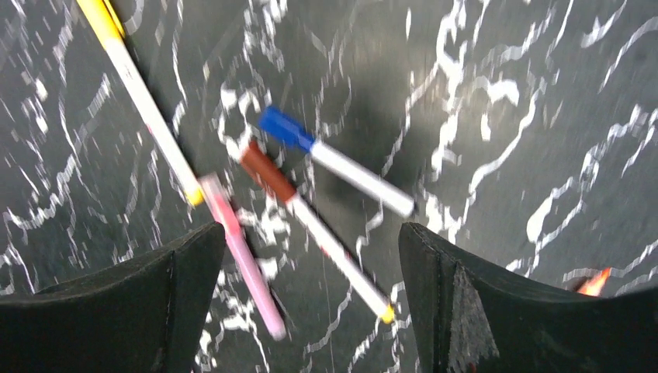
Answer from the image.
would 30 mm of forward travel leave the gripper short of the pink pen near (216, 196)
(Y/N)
Y

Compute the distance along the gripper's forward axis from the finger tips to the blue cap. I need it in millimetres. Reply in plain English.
About 66 mm, forward only.

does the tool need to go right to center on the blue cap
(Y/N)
N

